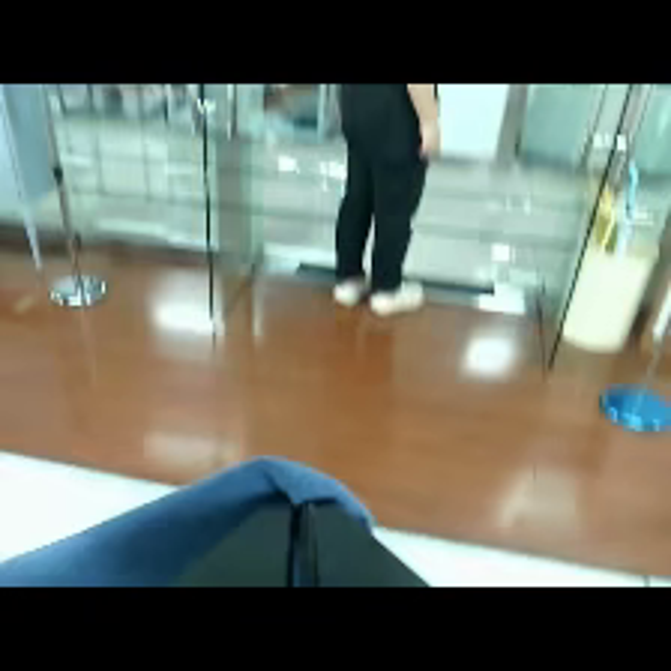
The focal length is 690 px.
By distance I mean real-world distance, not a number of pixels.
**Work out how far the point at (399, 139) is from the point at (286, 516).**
266.5 centimetres

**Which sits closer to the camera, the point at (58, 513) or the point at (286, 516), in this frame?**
the point at (286, 516)

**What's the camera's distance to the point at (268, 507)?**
17.7 centimetres

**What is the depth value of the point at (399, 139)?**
263.3 centimetres

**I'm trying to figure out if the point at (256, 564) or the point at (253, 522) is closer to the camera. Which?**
the point at (256, 564)

